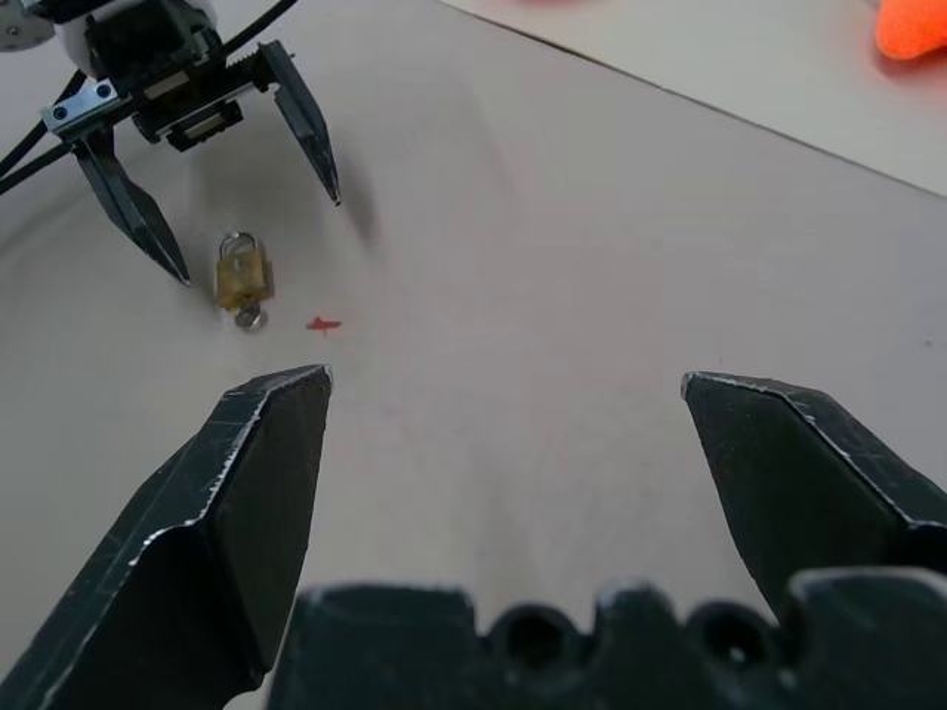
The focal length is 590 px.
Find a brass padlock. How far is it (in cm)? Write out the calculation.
Location: (244, 274)
Endpoints: (216, 278), (272, 281)
Span in pixels = √((272 − 216)² + (281 − 278)²) = 56 px
Actual span ≈ 2.5 cm
Distance from the camera = focal length × actual span / span in pixels = 590 × 2.5 / 56 = 26.3 cm
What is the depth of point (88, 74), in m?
0.25
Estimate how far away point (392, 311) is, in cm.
25.2
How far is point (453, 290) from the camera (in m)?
0.26
